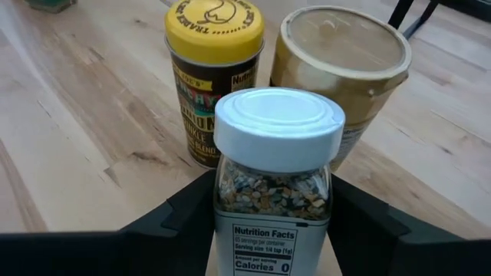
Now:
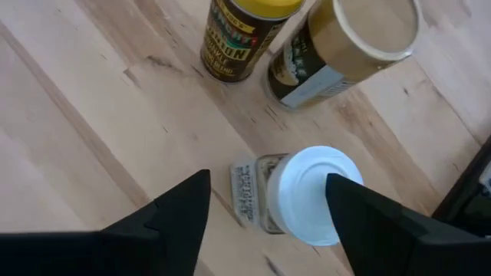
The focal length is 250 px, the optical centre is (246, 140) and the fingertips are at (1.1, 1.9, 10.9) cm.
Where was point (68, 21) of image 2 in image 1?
[62, 132]
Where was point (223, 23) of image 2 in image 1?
[185, 90]
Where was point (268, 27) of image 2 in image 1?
[226, 79]
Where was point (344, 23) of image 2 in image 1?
[304, 56]
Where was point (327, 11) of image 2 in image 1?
[282, 54]
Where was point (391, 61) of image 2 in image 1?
[385, 80]
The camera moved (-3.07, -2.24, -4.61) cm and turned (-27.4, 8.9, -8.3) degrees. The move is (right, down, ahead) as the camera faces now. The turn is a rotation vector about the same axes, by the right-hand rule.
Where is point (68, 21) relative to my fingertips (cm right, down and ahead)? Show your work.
Match in image 1: (62, 132)
Lens distortion: small
Without the rotation = (62, 132) rotated by (27.4, -8.9, 8.3) degrees = (-39, -56)
Shift in x = -39 − 68 = -107 px
Pixels from centre = -39 − 246 = -285 px
Depth = (focal length × move right − pixels from centre × move ahead) ÷ shift = (250 × (-3.07) − (-285) × (-4.61)) ÷ (-107) = (-767.5 − 1313.85) ÷ (-107) = -2081.35 ÷ (-107) = 19.5 cm
Right of the camera ≈ -14.1 cm
Down from the camera ≈ -9.4 cm
Offset = (right, down, depth) − fingertips = (-14.1, -9.4, 19.5) − (1.1, 1.9, 10.9) = (-15.2, -11.3, 8.6) cm
If I closed now, would that point be between the fingertips? no
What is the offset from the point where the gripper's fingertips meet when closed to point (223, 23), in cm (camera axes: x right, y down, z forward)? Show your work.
Match in image 1: (185, 90)
Lens distortion: small
Without the rotation = (185, 90) rotated by (27.4, -8.9, 8.3) degrees = (139, -85)
Shift in y = -85 − 23 = -108 px
Pixels from centre = -85 − 140 = -225 px
Depth = (focal length × move down − pixels from centre × move ahead) ÷ shift = (250 × (-2.24) − (-225) × (-4.61)) ÷ (-108) = (-560 − 1037.25) ÷ (-108) = -1597.25 ÷ (-108) = 14.8 cm
Right of the camera = (x − centre x) × depth ÷ focal length = (223 − 246) × 14.8 ÷ 250 = -1.4 cm
Down from the camera = (y − centre y) × depth ÷ focal length = (23 − 140) × 14.8 ÷ 250 = -6.9 cm
Offset = (right, down, depth) − fingertips = (-1.4, -6.9, 14.8) − (1.1, 1.9, 10.9) = (-2.5, -8.8, 3.9) cm
If I closed now, would that point be between the fingertips? no
